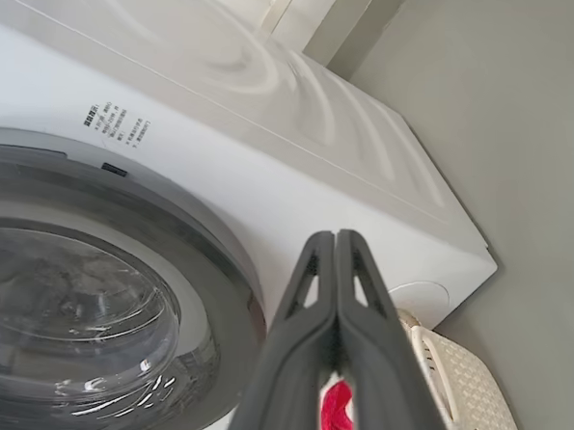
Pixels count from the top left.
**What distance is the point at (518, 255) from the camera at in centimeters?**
58.3

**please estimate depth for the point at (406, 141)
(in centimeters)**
77.5

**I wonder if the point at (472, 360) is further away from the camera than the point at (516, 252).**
No

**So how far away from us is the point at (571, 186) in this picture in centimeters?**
54.9

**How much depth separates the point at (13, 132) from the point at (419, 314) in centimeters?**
19.3

